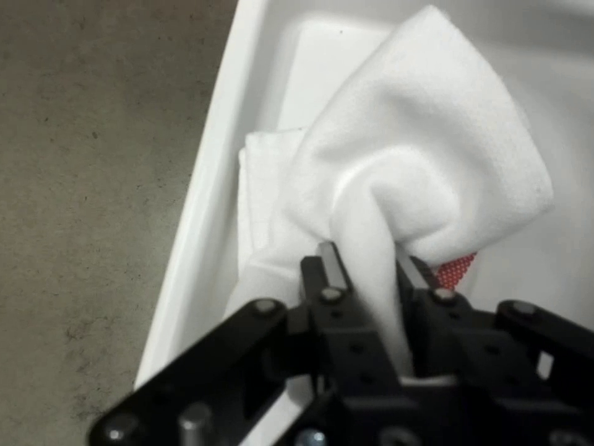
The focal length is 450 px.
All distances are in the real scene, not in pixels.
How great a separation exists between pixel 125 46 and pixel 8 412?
0.85 m

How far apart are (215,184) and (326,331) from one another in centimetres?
9.5

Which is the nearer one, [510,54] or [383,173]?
[383,173]

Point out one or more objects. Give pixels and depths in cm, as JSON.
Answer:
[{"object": "white towel", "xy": [422, 124], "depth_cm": 15.3}]

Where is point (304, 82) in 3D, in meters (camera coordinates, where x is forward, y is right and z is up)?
(0.208, 0.003, 0.064)

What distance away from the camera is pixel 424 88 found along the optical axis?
0.15 m

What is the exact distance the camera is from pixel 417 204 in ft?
0.52

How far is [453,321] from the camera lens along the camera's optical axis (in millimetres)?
119

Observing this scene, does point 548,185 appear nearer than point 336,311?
No

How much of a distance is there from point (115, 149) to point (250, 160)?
3.049ft

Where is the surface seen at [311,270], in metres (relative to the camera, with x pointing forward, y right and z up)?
(0.150, 0.005, -0.016)

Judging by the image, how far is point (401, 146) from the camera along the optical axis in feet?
0.52

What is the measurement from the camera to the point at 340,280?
139 mm

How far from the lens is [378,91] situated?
0.15 m

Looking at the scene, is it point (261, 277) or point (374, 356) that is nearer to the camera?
point (374, 356)

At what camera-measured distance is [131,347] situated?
37.11 inches

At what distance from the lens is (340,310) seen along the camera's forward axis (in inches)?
4.78

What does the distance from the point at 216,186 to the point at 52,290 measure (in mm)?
953
